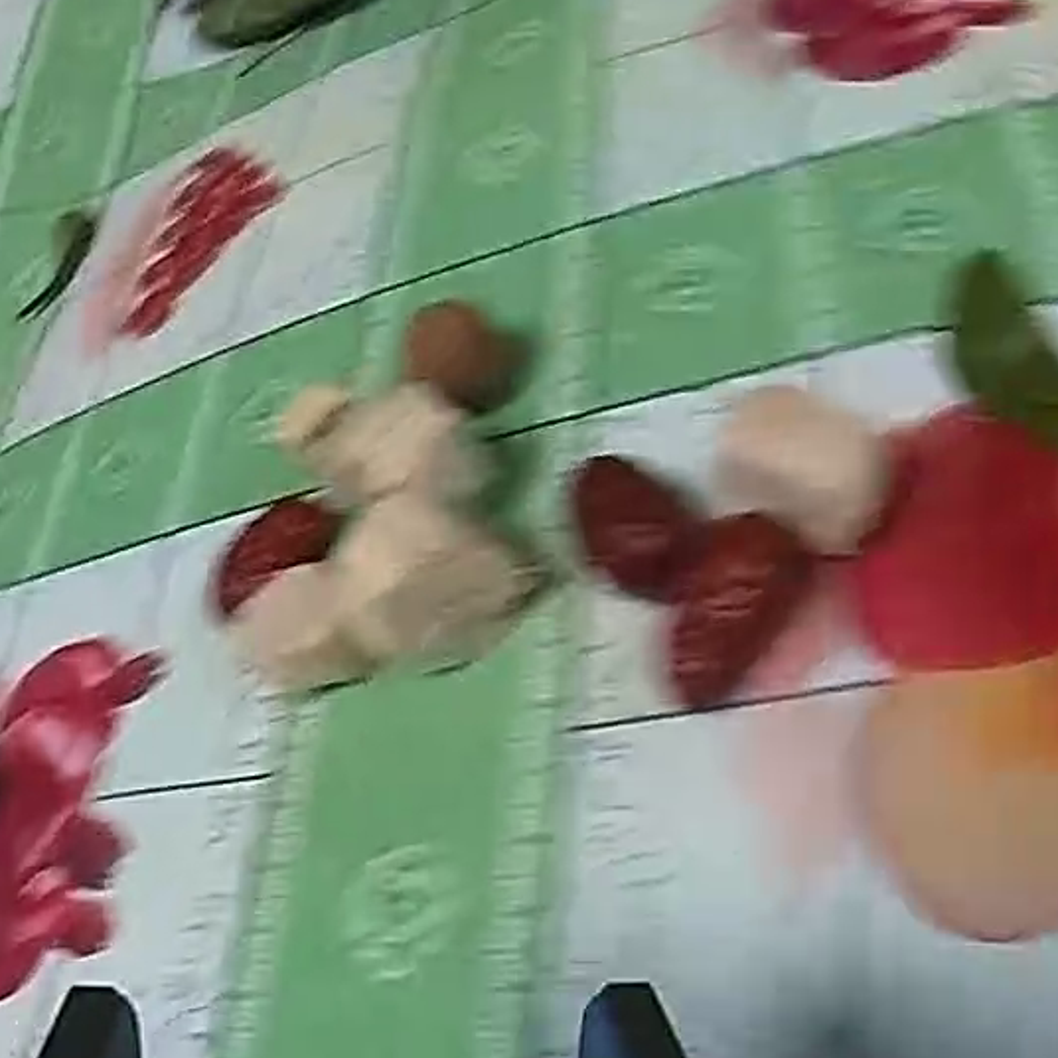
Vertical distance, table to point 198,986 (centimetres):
0.0
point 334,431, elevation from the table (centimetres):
2.0
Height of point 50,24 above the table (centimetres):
4.2
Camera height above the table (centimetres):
15.9
